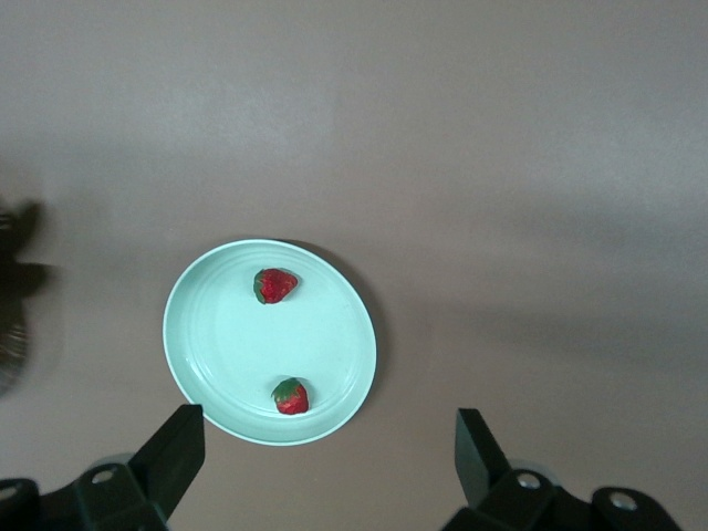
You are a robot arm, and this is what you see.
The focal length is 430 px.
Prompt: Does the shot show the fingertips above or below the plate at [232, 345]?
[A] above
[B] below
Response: [B] below

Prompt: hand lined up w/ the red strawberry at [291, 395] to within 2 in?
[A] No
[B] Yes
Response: [A] No

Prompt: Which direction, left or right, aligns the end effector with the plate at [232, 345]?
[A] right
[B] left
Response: [B] left

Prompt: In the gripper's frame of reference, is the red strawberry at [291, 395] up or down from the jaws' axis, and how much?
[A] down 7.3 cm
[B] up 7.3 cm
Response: [A] down 7.3 cm

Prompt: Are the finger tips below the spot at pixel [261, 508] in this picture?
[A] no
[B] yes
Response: [A] no

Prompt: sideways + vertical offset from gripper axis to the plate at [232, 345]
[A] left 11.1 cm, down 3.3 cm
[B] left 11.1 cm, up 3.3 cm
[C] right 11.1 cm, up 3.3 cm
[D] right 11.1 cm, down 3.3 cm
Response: [A] left 11.1 cm, down 3.3 cm

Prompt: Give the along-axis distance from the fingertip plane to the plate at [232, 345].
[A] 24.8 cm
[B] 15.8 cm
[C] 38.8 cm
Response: [A] 24.8 cm

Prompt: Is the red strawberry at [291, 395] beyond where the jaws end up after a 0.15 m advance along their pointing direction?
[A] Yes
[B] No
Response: [A] Yes

